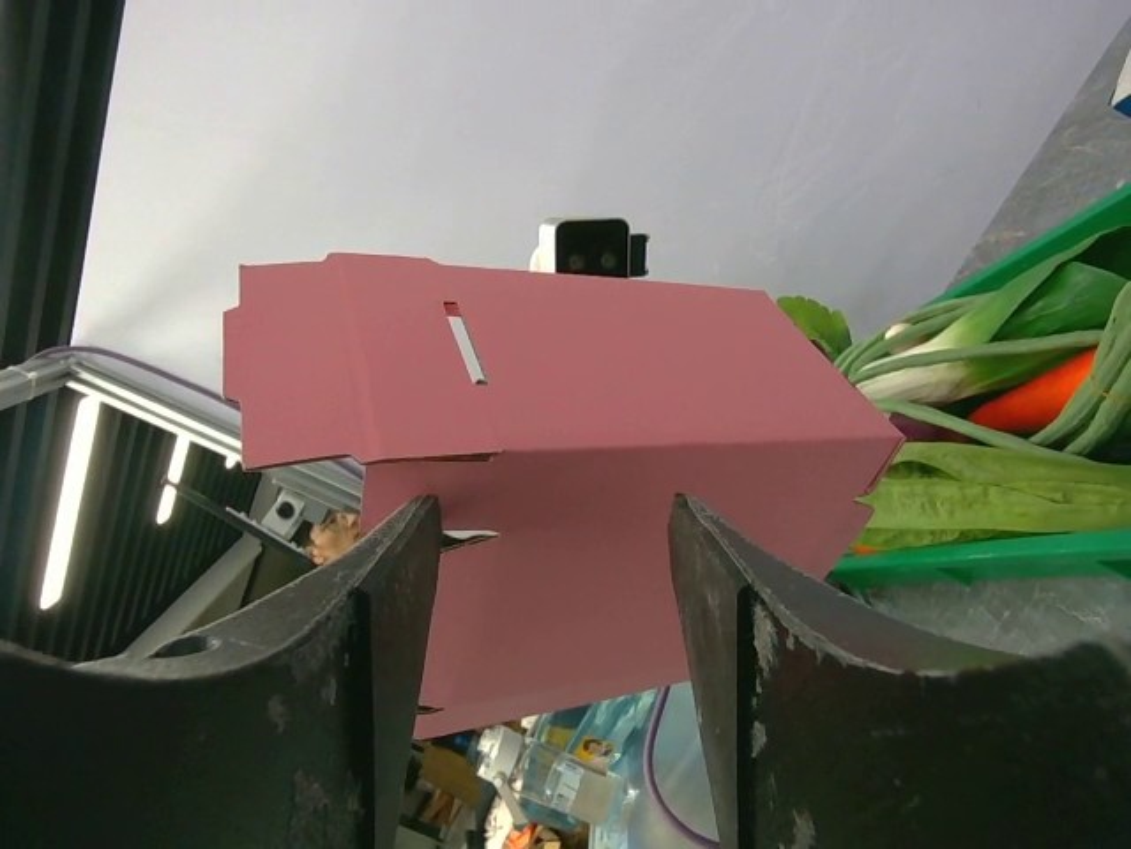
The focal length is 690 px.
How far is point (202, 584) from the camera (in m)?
4.168
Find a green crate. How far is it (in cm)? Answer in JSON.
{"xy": [1101, 552], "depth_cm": 33.1}
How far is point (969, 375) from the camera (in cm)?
49.9
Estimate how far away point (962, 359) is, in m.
0.484
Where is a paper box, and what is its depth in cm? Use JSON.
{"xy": [607, 397], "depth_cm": 17.2}
